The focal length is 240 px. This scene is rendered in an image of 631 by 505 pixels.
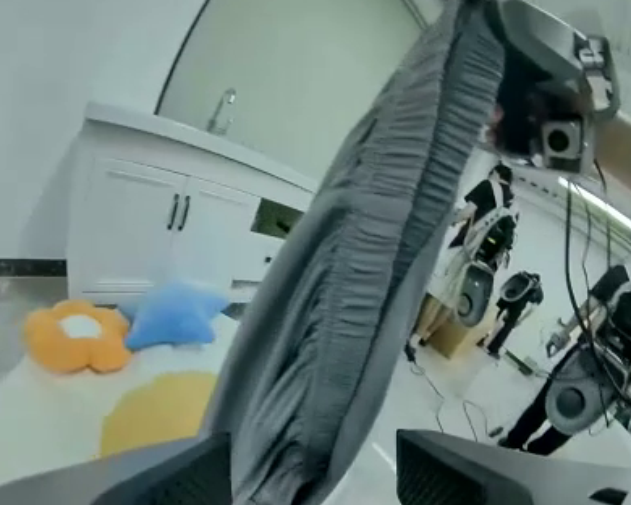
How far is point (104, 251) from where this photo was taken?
2.154ft

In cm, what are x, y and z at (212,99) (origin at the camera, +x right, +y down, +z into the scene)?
(-51.4, -80.3, 116.9)

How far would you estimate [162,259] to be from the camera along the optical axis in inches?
31.64

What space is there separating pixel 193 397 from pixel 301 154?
157.6 centimetres

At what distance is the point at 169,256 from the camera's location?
0.82m

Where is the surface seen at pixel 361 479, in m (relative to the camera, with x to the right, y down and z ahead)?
(0.158, 0.766, 0.590)

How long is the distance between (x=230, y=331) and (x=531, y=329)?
4.25 m

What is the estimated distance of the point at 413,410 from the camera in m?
1.05

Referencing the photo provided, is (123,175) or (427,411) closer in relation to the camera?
(123,175)

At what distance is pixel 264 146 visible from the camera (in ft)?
4.86

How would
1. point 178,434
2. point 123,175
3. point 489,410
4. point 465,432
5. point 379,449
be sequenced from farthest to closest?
point 489,410
point 465,432
point 379,449
point 123,175
point 178,434

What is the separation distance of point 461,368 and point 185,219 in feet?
7.84

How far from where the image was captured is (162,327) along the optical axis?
59.8 cm

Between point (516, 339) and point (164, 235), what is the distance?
4.49 metres

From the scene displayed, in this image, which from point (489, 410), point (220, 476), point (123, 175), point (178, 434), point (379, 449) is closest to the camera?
point (220, 476)

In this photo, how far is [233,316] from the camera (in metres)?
1.23

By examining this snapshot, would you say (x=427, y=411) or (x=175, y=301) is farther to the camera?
(x=427, y=411)

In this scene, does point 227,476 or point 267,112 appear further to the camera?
point 267,112

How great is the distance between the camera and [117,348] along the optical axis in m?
0.49

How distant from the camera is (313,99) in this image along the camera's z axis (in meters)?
1.52

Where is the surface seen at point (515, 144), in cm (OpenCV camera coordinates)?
(15.0, -9.2, 15.7)

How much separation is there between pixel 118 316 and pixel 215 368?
34.6cm

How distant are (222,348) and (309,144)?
143.8cm
